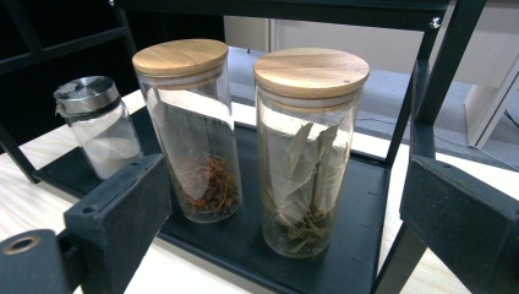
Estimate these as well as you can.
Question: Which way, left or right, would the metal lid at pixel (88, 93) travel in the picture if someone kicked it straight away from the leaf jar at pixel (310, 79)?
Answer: left

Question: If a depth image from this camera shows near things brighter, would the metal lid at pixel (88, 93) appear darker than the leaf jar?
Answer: yes

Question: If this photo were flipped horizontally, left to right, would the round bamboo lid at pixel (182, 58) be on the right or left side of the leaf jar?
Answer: right

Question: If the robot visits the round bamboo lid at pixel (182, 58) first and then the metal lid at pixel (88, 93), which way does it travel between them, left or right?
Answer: left

